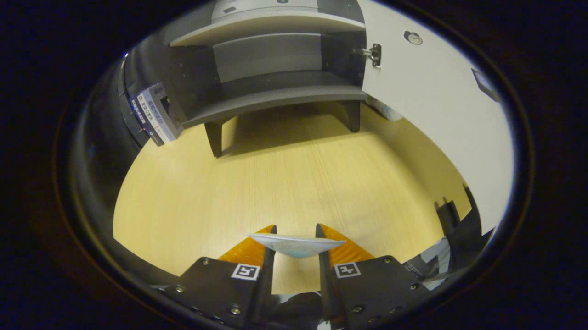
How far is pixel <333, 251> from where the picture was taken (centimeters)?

9.5

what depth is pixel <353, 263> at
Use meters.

0.071

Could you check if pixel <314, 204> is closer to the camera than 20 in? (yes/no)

Yes.

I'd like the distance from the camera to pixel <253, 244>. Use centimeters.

10.6

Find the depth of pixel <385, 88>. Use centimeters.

17.8

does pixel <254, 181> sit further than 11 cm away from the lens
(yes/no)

Yes.

